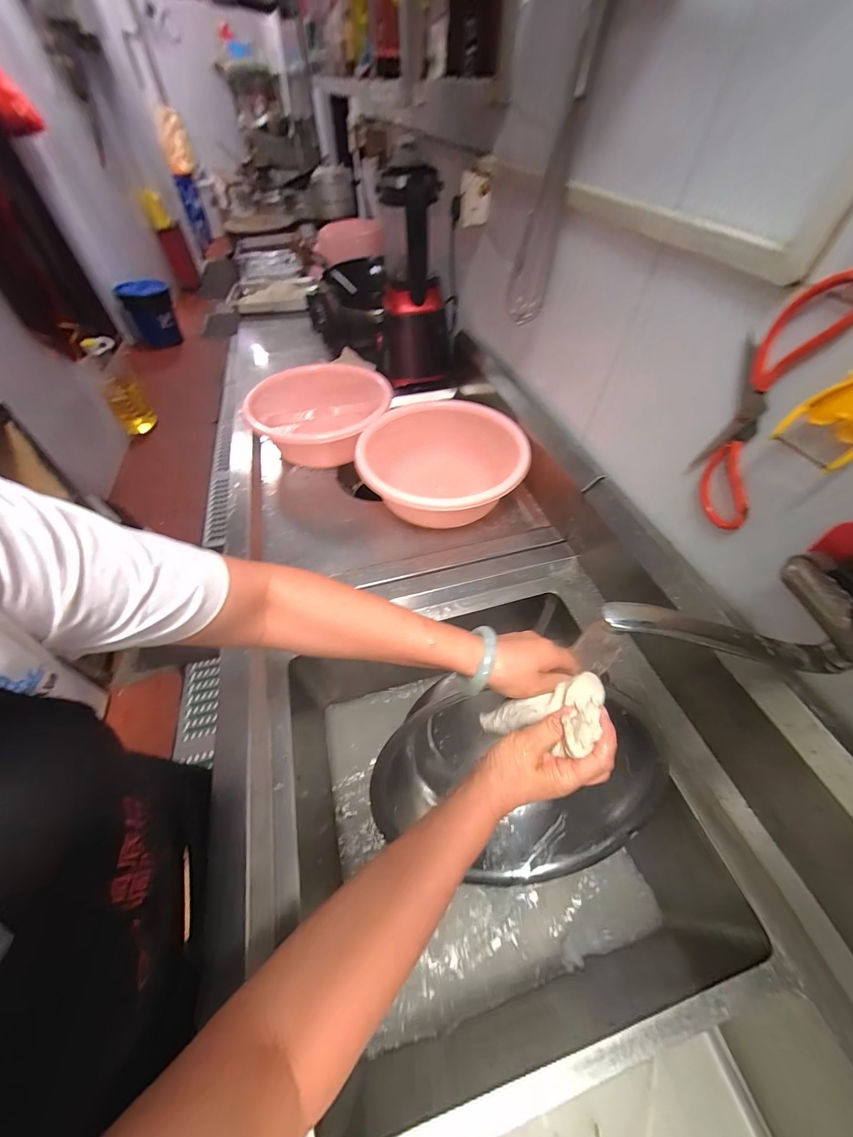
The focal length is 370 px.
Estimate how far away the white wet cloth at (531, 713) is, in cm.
38.3
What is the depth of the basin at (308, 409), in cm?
93.9
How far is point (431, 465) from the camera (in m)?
0.748
